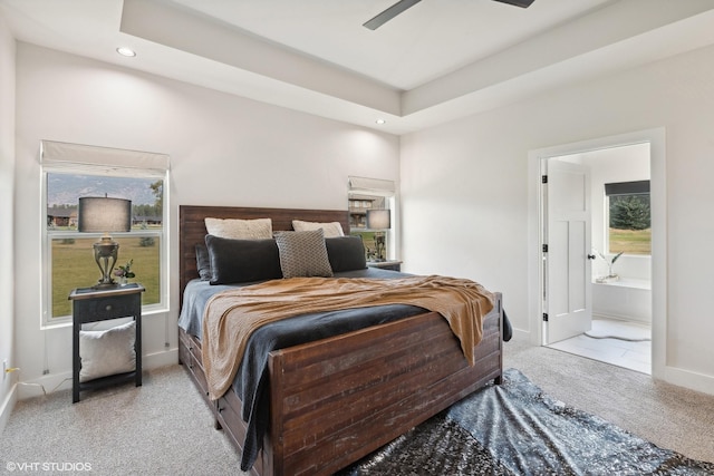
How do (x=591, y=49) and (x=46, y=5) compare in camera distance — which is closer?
(x=46, y=5)

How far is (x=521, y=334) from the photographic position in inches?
145

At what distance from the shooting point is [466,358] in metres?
2.21

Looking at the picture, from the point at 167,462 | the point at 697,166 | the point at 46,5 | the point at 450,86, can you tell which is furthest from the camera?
the point at 450,86

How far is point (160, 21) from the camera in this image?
2.53 m

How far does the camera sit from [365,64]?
3473 mm

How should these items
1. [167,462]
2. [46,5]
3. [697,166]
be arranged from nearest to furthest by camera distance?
[167,462], [46,5], [697,166]

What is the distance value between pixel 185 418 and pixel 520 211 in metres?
3.58

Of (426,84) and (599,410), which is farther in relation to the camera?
(426,84)

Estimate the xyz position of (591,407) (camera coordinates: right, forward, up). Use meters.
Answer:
(1.60, 2.30, -1.16)

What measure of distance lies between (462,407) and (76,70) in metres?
3.88

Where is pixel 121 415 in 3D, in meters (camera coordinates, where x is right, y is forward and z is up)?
(-1.56, 2.22, -1.17)

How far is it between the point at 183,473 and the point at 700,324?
366cm

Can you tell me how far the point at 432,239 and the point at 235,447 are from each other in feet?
11.4

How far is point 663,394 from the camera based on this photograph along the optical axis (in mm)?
2488

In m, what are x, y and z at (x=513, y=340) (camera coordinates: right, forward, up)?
(1.72, 3.69, -1.12)

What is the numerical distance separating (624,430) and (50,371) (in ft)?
13.1

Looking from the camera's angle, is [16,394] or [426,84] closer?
[16,394]

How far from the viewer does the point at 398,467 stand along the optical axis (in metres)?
1.70

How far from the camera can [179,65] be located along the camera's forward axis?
9.39 ft

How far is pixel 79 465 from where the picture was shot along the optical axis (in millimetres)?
1752

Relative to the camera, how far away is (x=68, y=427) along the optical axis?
2088mm

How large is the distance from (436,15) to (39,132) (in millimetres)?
3198
